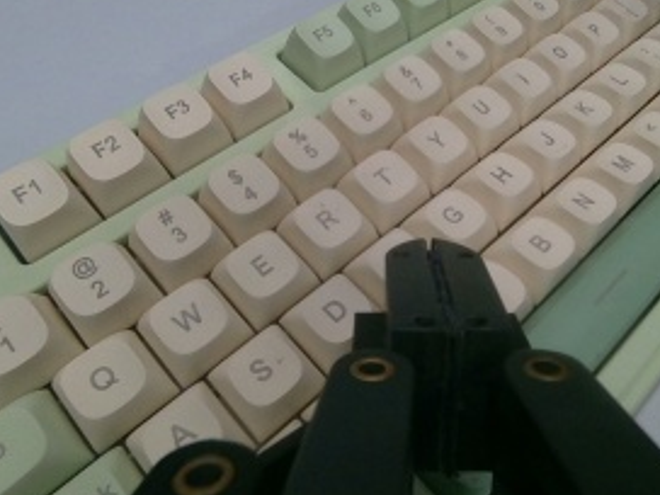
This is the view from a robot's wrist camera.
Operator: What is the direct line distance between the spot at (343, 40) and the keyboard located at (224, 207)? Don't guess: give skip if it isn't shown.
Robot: 6.4 centimeters
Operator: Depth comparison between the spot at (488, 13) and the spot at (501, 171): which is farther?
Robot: the spot at (488, 13)
